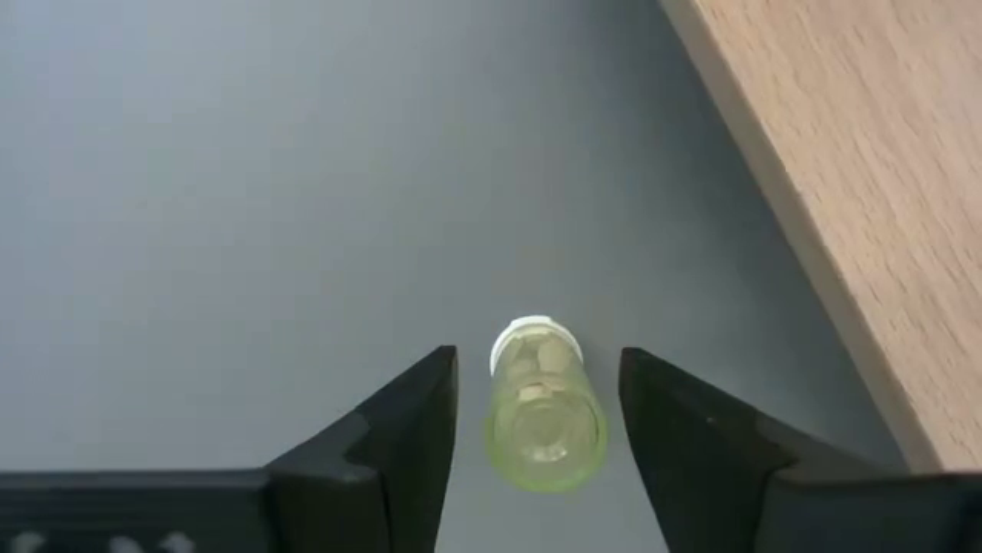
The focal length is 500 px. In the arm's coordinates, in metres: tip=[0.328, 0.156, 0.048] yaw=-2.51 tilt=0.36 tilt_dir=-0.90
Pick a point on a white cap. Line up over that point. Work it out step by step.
White cap: pixel (537, 320)
Going straight down, the gripper lands at: (533, 349)
Gap right in the image ≈ 0.001 m
Gap up in the image ≈ 0.009 m
Image right, in the arm's axes = (cos(yaw), sin(yaw)) = (cos(-2.51), sin(-2.51)) = (-0.807, -0.590)
Image up, in the arm's axes = (-sin(yaw), cos(yaw)) = (0.590, -0.807)
Move = gap right × image right + gap up × image up = 0.001 × (-0.807, -0.590) + 0.009 × (0.590, -0.807) = (0.005, -0.008) m
Goal = tip + move = (0.328, 0.156) + (0.005, -0.008) = (0.333, 0.148) m
Length of the move = √(0.005² + (-0.008)²) = 0.009 m
Lined up before moving (within 0.02 m)? 0.009 < 0.02, so yes
